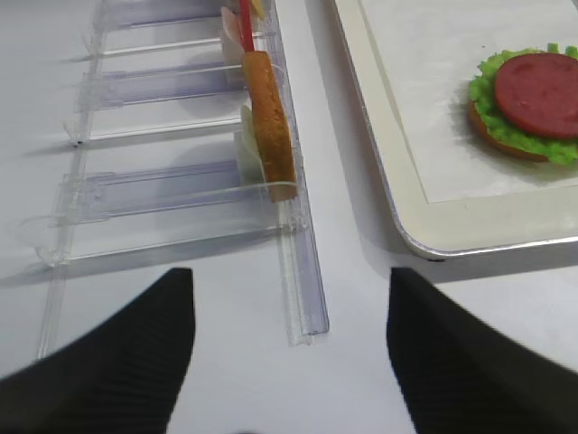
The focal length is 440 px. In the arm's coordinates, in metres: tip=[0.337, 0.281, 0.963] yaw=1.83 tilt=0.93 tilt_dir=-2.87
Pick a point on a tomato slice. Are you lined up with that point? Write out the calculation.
Tomato slice: at (542, 81)
Going straight down, the gripper lands at: (297, 390)
Error right in the image ≈ 0.191 m
Error up in the image ≈ 0.209 m
Image right, in the arm's axes = (cos(yaw), sin(yaw)) = (cos(1.83), sin(1.83)) = (-0.256, 0.967)
Image up, in the arm's axes = (-sin(yaw), cos(yaw)) = (-0.967, -0.256)
Move = error right * image right + error up * image up = 0.191 * (-0.256, 0.967) + 0.209 * (-0.967, -0.256) = (-0.251, 0.131) m
New position = tip + move = (0.337, 0.281) + (-0.251, 0.131) = (0.086, 0.412) m
Length of the move = sqrt((-0.251)^2 + 0.131^2) = 0.283 m
Lined up (within 0.02 m)? 0.283 >= 0.02, so no
